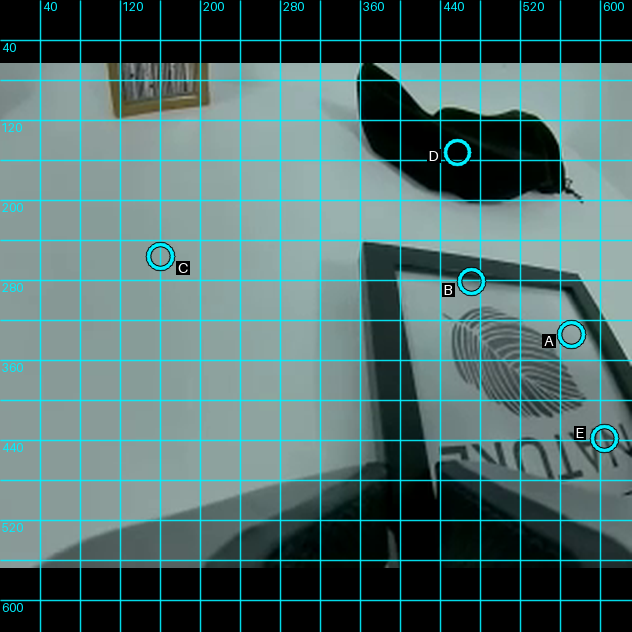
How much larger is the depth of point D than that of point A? 132 mm
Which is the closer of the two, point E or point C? point E
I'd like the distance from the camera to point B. 152 mm
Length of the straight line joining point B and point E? 100 mm
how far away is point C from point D 257 mm
